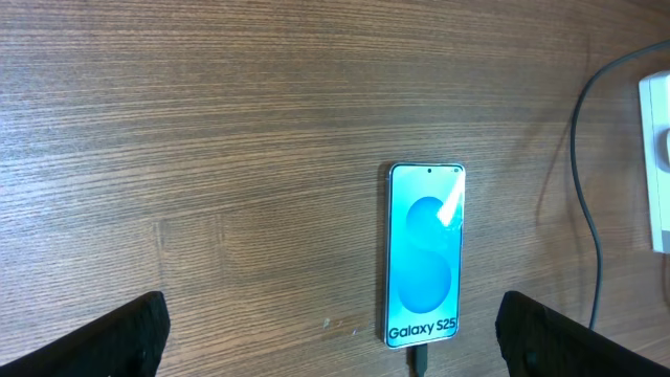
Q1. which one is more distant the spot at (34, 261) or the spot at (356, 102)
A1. the spot at (356, 102)

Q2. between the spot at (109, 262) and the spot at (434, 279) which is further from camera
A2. the spot at (434, 279)

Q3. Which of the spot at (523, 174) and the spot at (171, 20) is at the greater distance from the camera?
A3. the spot at (523, 174)

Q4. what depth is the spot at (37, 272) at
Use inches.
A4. around 7.4 inches

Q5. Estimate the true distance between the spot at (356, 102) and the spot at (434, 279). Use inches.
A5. around 6.0 inches

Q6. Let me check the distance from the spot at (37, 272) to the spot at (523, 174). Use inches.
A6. around 14.6 inches

